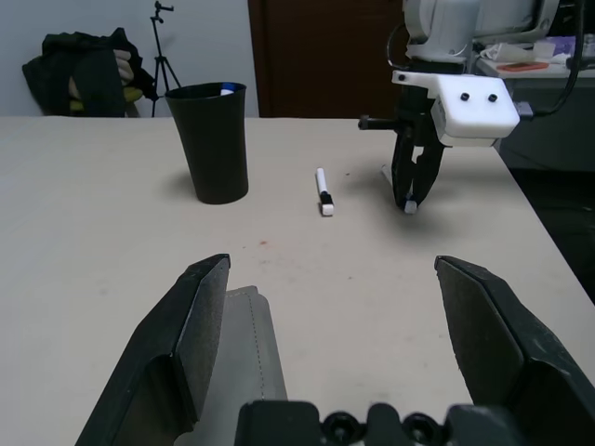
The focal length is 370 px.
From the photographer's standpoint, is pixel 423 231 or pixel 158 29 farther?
pixel 158 29

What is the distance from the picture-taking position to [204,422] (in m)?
0.164

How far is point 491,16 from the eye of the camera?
0.291 metres

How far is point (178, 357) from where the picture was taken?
0.251ft

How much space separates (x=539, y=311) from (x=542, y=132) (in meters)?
1.719

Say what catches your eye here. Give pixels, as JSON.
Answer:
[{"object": "glasses case", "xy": [240, 373]}]

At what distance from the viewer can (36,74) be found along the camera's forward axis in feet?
4.501

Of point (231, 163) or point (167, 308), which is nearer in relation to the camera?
point (167, 308)

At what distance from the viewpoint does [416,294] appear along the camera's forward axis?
26.5 cm

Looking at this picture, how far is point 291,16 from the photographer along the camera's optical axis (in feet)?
5.936

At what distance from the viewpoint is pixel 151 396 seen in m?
0.072

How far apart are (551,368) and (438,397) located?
0.472ft

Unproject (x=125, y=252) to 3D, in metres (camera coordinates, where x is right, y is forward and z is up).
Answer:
(-0.158, 0.333, -0.023)

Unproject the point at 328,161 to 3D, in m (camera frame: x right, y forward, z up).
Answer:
(0.041, 0.490, 0.088)

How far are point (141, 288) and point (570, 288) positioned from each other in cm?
31.9

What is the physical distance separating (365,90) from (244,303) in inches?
75.92

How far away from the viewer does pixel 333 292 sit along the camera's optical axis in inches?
10.72
